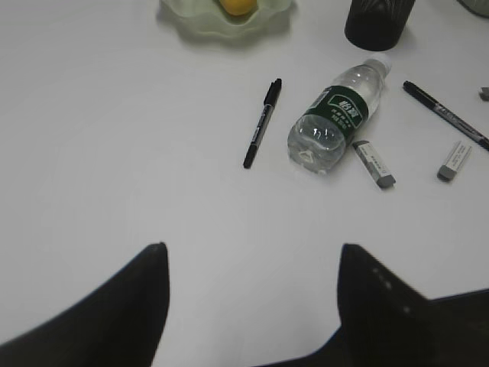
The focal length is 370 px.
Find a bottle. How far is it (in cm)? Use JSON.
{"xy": [319, 137], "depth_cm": 37.8}
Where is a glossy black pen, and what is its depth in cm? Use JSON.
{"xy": [272, 95], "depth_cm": 45.8}
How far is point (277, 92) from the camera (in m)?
0.47
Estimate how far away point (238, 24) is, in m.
0.54
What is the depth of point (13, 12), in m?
0.56
